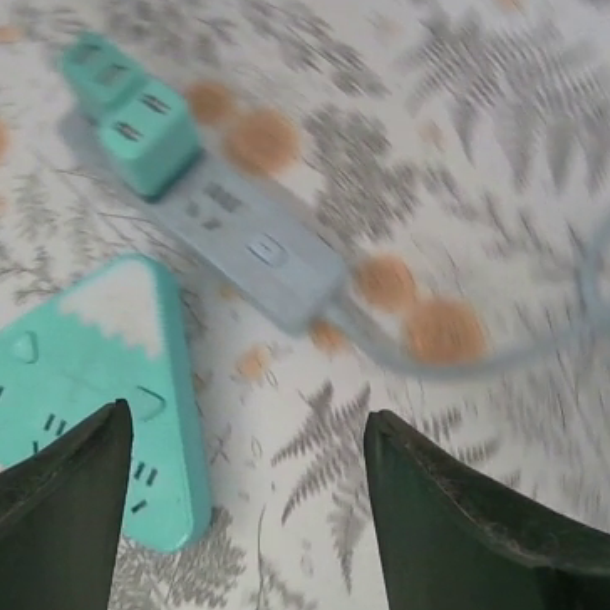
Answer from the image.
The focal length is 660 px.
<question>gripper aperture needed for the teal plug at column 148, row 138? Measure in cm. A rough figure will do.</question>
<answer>roughly 4 centimetres</answer>
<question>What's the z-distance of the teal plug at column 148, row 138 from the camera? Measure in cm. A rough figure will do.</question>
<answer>roughly 29 centimetres</answer>
